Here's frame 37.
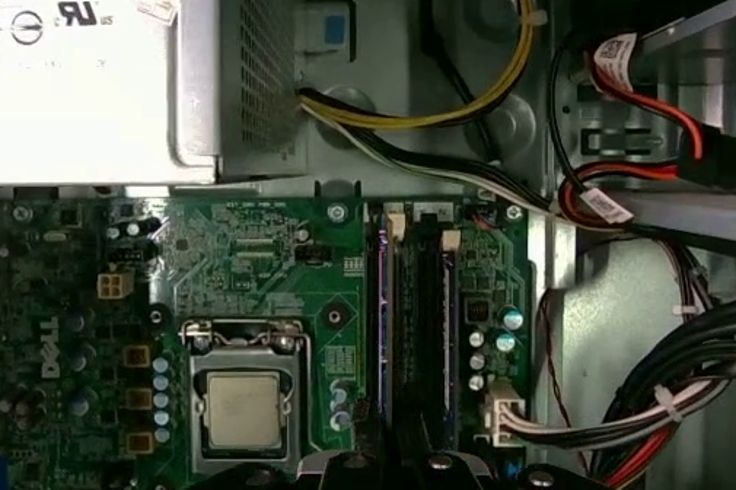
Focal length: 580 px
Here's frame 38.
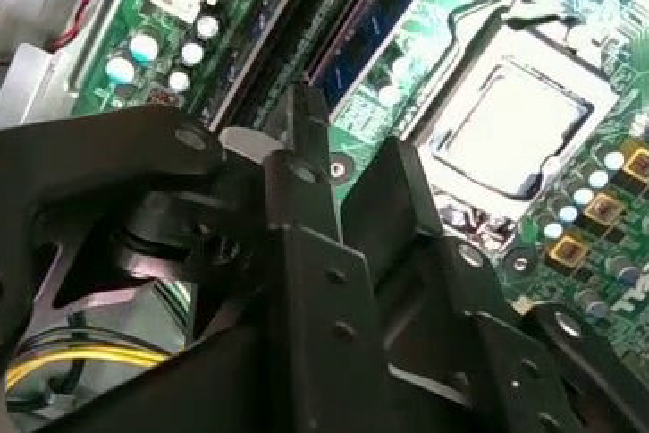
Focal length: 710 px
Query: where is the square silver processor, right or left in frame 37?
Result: Left
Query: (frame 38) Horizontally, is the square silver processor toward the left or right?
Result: Right
